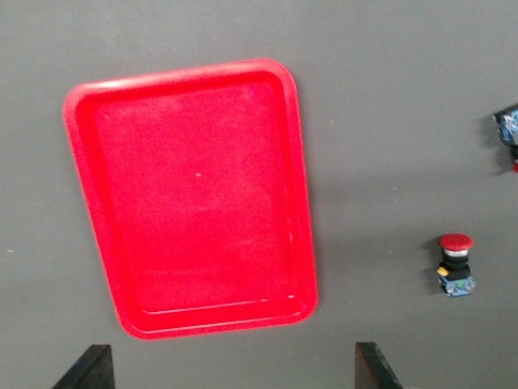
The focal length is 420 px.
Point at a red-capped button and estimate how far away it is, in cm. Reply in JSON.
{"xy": [452, 242], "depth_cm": 52.4}
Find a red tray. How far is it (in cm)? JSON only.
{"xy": [188, 155], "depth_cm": 50.6}
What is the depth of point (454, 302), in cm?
57.4
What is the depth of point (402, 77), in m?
0.482
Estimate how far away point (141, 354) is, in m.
0.597
